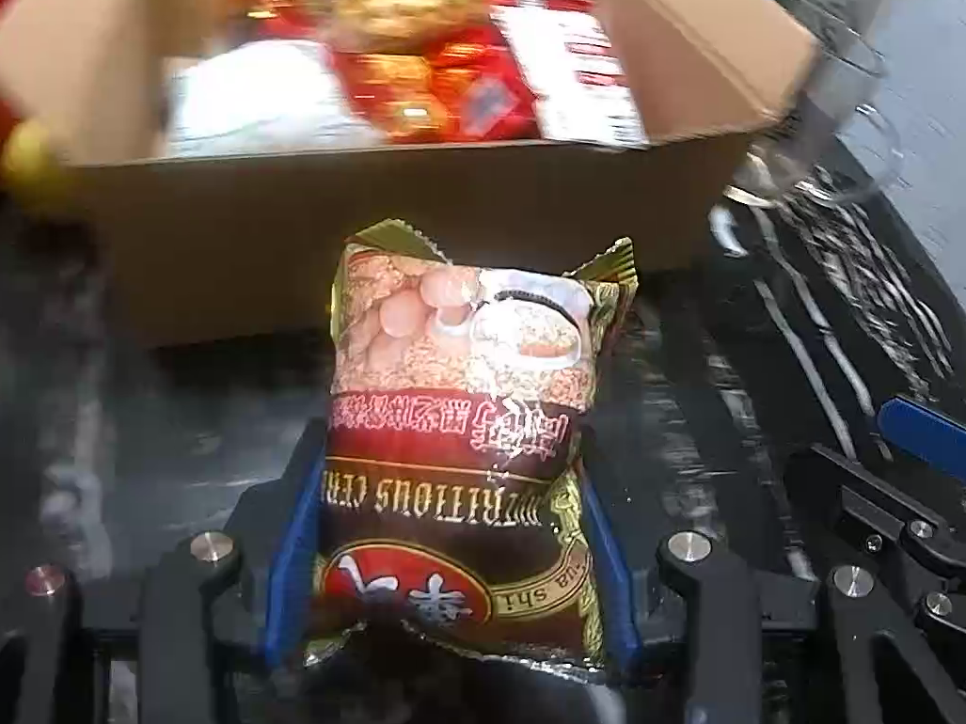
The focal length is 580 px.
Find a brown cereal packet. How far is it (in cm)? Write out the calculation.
Position in the image: (464, 385)
Edge pixels: (329, 425), (576, 448)
Size in the image = sqrt((576 - 329)^2 + (448 - 425)^2) = 248 px
Real size: about 4.4 cm
Depth = focal length * real size / size in the image = 580 * 4.4 / 248 = 10.3 cm
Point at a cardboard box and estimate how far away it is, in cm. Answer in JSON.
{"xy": [213, 245], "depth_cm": 15.3}
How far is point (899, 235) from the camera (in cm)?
32.1
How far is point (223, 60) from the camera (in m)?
0.23
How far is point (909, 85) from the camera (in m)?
0.52
